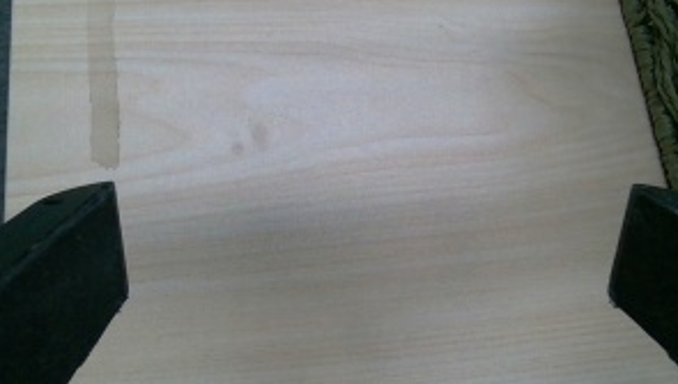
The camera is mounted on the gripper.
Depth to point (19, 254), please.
About 0.064 metres.

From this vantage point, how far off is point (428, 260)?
I'd say 0.172 metres.

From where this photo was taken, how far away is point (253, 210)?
I'd estimate 0.170 metres.

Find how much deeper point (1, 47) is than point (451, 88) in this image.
I'd say 0.669 metres.

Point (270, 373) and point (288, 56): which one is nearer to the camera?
Point (270, 373), it seems.

